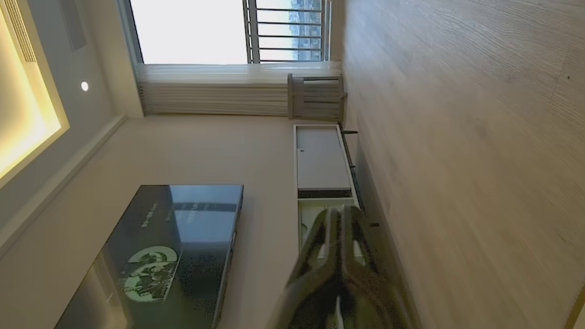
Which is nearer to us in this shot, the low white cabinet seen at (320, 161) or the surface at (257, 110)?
The low white cabinet seen at (320, 161).

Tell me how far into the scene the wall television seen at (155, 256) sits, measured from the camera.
2.31 meters.

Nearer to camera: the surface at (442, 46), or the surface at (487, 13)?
The surface at (487, 13).

